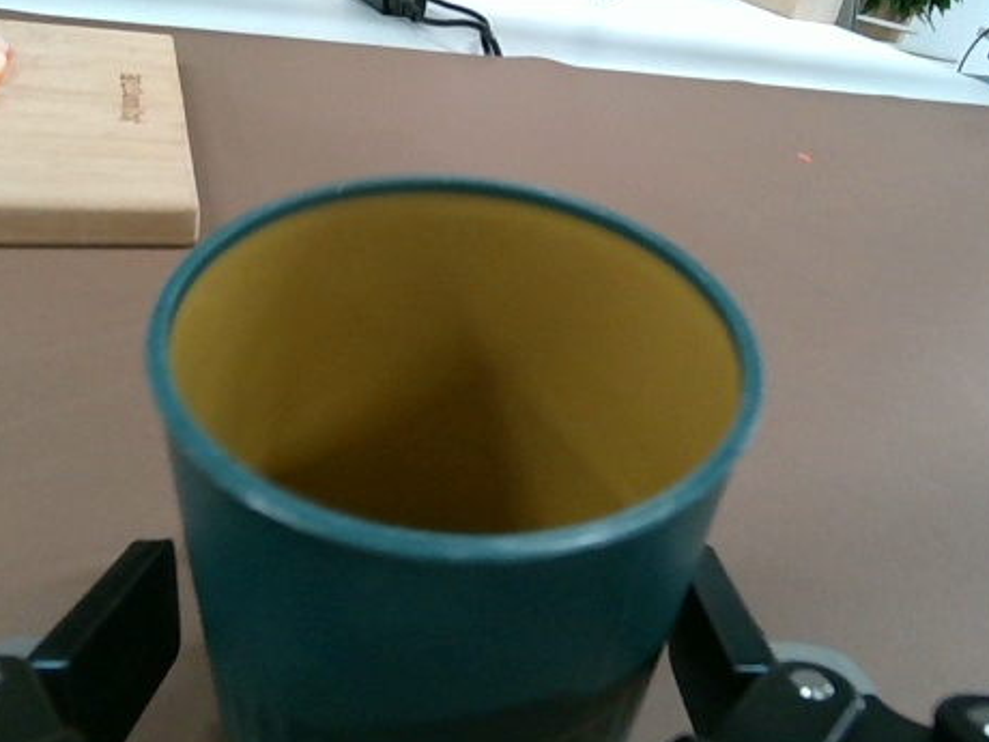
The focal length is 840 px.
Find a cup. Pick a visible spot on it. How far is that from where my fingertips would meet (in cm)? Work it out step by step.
Where the fingertips would meet: at (423, 591), depth ≈ 16.4 cm
Cup: at (461, 401), depth ≈ 15.2 cm
Forward = object depth - fingertip depth = 15.2 - 16.4 = -1.2 cm
Right of the fingertips ≈ 0.8 cm
Down from the fingertips ≈ -4.0 cm
Straight-line distance = sqrt(forward^2 + right^2 + down^2) = sqrt((-1.2)^2 + 0.8^2 + (-4.0)^2) = 4.3 cm
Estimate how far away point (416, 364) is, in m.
0.147
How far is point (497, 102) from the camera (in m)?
0.557
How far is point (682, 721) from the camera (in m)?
0.176
